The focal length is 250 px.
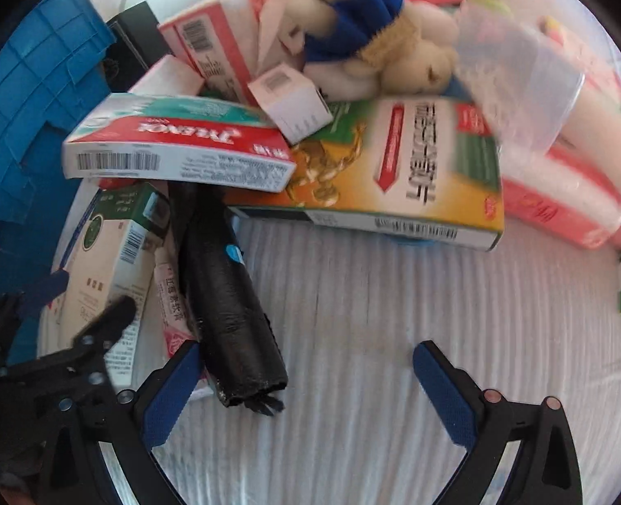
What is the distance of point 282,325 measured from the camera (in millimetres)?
126

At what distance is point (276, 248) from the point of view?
143 mm

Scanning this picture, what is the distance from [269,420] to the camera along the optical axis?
0.351ft

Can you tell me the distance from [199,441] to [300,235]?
138mm

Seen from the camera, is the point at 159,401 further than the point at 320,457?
No

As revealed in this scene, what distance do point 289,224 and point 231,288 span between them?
5.6cm

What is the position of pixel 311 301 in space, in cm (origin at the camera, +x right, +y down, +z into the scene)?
(0.0, 2.5, 12.9)

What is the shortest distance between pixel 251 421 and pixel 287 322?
59 millimetres

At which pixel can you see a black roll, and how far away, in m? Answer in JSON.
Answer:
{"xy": [229, 308], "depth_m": 0.101}

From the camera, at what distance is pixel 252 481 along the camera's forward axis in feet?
0.307

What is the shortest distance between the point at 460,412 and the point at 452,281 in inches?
2.88

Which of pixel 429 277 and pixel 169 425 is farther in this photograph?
pixel 429 277

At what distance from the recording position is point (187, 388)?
8.5 cm

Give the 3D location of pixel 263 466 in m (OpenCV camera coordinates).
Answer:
(-0.026, 0.114, 0.097)

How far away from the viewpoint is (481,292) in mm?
112

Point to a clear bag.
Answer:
(527, 92)

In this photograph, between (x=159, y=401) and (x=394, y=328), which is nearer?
(x=159, y=401)

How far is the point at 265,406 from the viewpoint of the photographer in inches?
3.91

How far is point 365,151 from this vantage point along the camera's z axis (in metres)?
0.114
